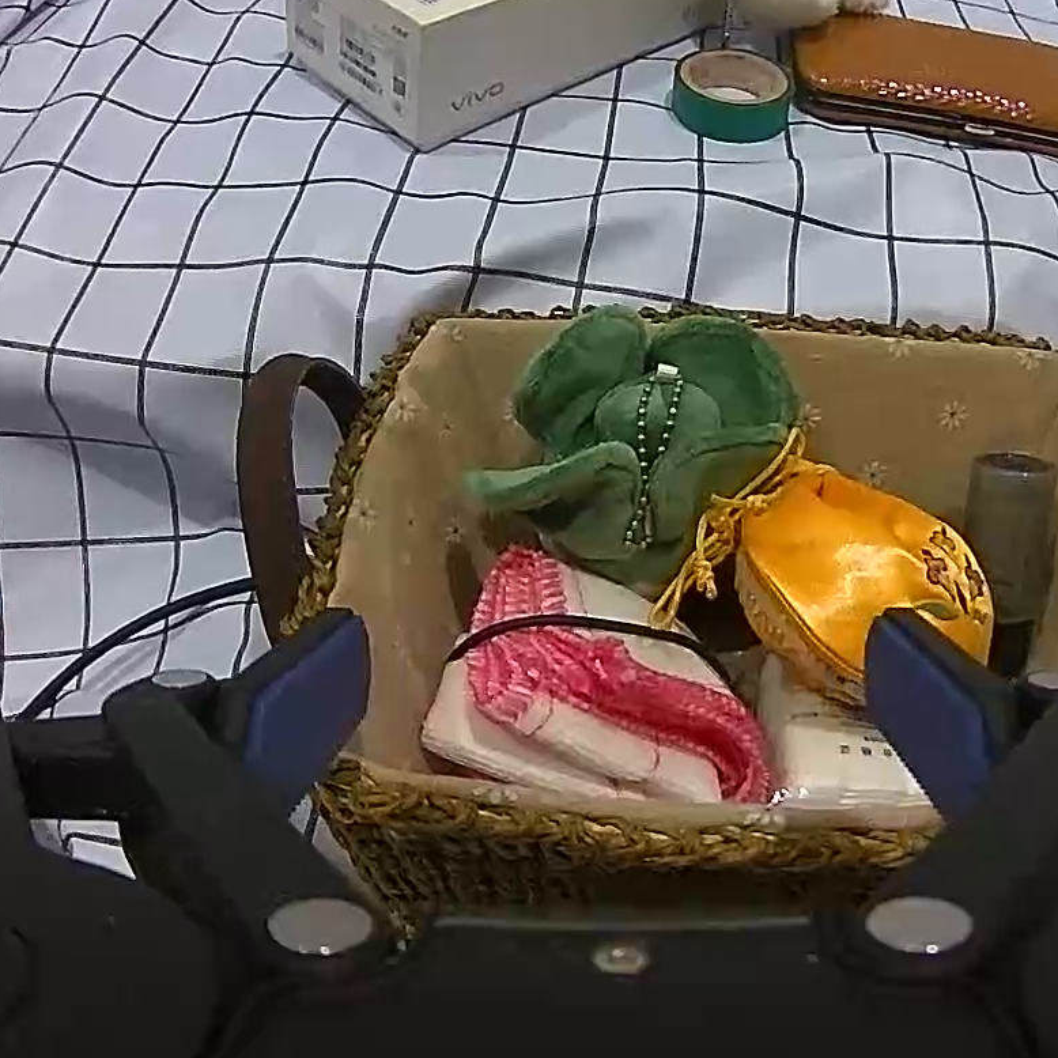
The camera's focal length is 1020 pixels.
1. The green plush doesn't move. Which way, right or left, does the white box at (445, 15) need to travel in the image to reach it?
right
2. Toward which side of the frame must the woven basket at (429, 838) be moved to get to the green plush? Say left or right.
right
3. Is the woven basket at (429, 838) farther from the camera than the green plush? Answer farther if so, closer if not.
closer
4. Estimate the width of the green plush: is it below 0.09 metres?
Yes.
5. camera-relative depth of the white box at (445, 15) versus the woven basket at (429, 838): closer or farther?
farther
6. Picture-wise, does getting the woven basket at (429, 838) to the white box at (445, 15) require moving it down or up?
up
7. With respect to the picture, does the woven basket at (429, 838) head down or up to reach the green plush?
up
